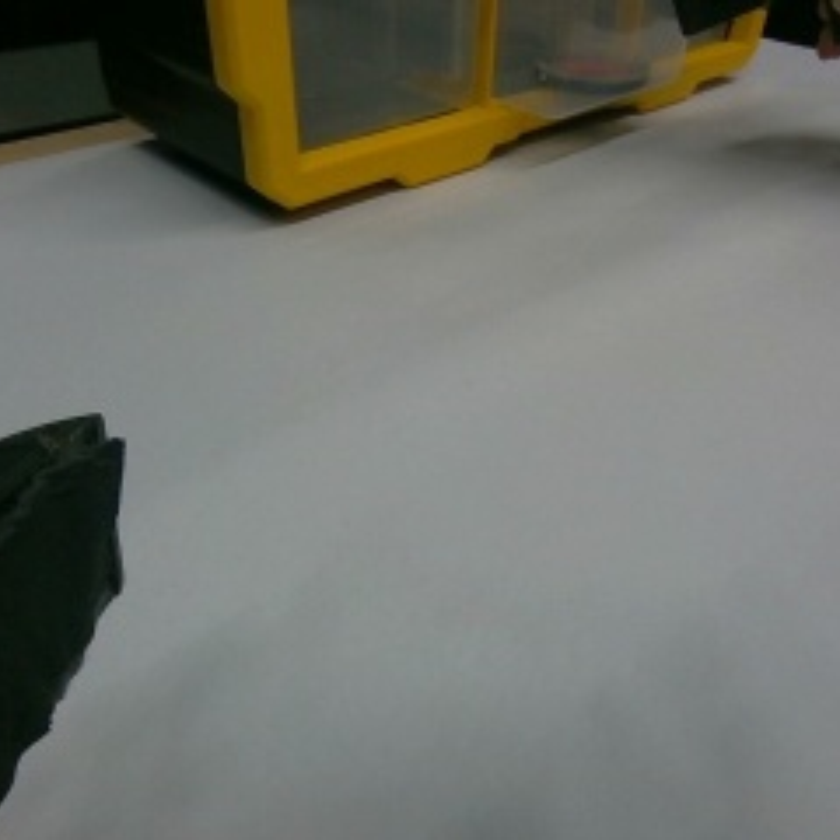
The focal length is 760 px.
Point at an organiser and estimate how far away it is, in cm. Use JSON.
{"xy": [379, 166], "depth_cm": 33.8}
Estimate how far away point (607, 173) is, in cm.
38.0
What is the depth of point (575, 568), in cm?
17.9
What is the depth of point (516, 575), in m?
0.18
